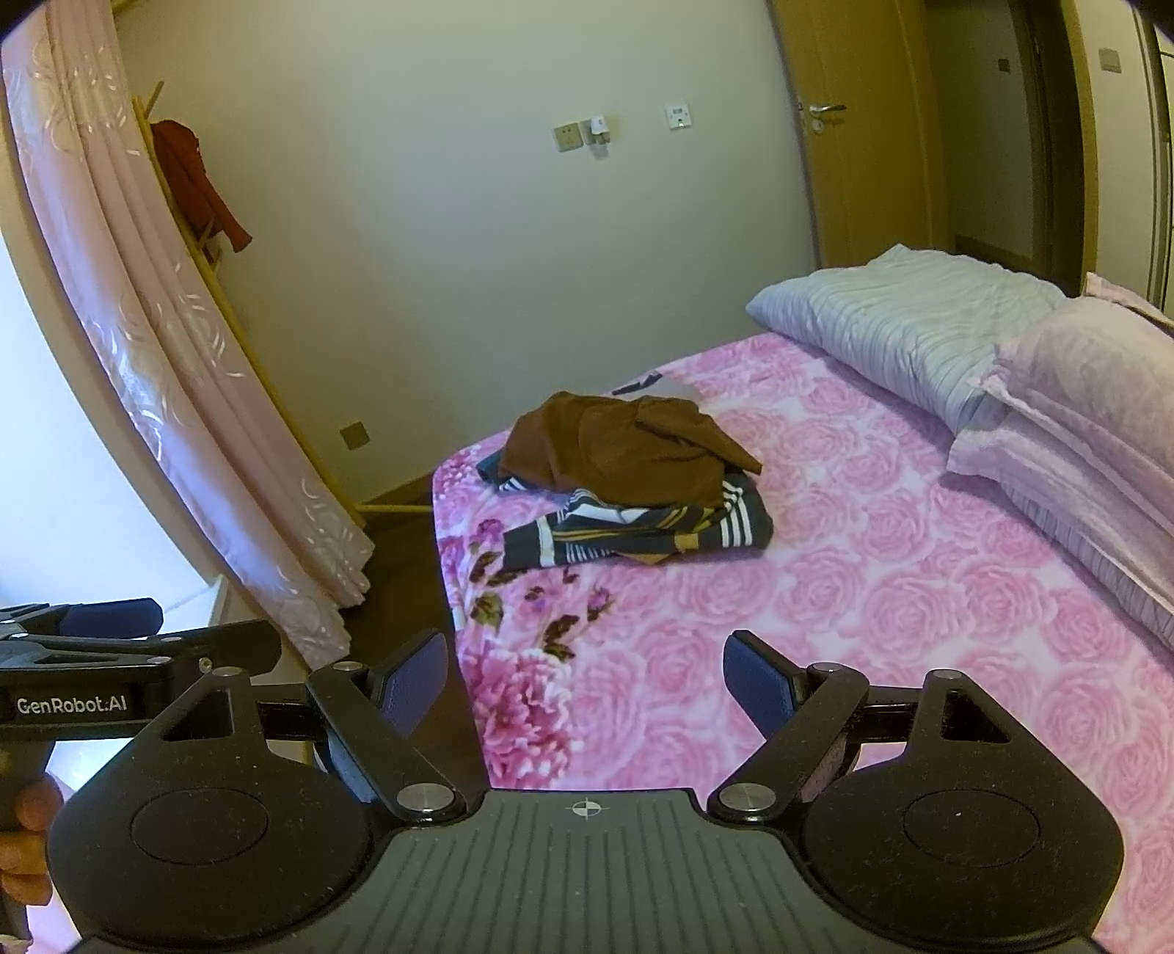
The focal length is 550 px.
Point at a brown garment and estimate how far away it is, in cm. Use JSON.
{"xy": [650, 452], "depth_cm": 82.1}
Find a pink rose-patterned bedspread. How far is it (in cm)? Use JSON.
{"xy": [899, 568], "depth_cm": 62.9}
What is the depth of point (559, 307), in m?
1.776
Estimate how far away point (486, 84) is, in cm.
127.7
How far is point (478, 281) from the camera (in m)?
1.640
